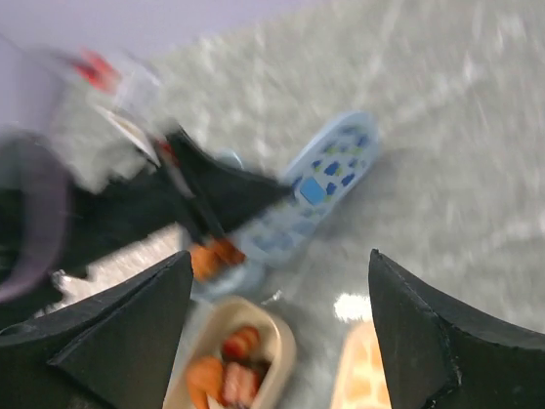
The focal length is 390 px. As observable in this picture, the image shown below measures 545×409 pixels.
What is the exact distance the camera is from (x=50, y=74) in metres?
0.92

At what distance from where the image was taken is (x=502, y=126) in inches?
14.88

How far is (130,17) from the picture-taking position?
711mm

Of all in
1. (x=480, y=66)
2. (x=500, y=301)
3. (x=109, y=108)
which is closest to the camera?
(x=109, y=108)

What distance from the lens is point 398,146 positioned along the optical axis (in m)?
0.43

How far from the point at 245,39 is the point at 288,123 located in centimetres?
21.1

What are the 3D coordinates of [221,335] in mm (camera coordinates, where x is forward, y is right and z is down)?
(435, -58, 148)

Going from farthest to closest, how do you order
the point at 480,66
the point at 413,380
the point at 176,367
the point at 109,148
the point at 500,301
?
the point at 109,148, the point at 176,367, the point at 480,66, the point at 500,301, the point at 413,380

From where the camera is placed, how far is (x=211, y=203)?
33.5cm

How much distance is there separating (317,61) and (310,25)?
74 mm

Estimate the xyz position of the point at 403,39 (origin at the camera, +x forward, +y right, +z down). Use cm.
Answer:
(48.0, 16.6, -20.9)

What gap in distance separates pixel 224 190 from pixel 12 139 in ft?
0.51

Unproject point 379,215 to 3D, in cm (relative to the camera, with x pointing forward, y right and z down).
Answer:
(40.9, 11.5, 1.2)

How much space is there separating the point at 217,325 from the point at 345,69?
0.36m

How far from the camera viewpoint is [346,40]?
20.80 inches

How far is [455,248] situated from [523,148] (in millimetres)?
118

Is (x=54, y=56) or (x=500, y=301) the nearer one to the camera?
(x=500, y=301)

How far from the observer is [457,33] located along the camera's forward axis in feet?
1.46

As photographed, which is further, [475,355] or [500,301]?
[500,301]

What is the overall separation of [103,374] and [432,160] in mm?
390

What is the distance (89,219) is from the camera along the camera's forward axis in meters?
0.31

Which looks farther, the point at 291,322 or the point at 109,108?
the point at 291,322

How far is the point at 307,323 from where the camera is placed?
0.40m
